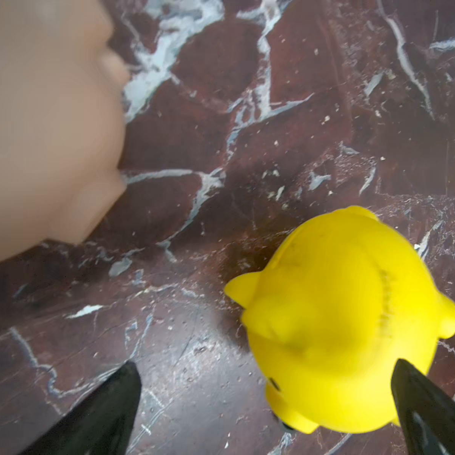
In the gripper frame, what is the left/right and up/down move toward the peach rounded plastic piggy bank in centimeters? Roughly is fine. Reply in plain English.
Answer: Correction is 6 centimetres left and 9 centimetres up.
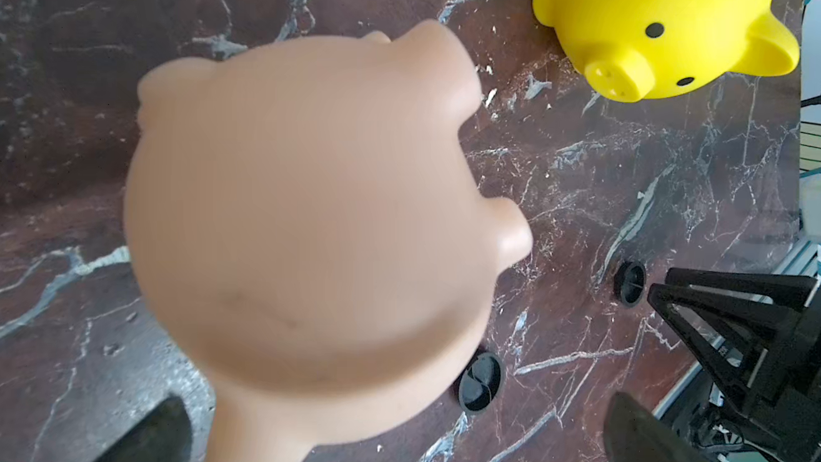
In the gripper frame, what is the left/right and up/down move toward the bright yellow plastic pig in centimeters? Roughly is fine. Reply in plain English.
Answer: Correction is 12 centimetres right and 7 centimetres up.
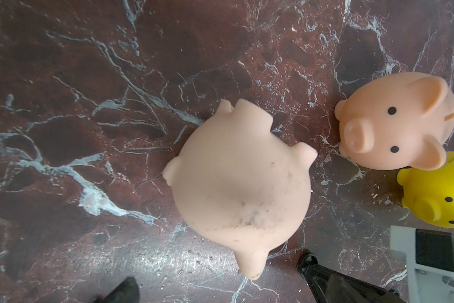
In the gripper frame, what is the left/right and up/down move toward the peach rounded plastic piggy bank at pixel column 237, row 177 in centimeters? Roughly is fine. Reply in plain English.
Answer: Correction is 0 centimetres right and 3 centimetres up.
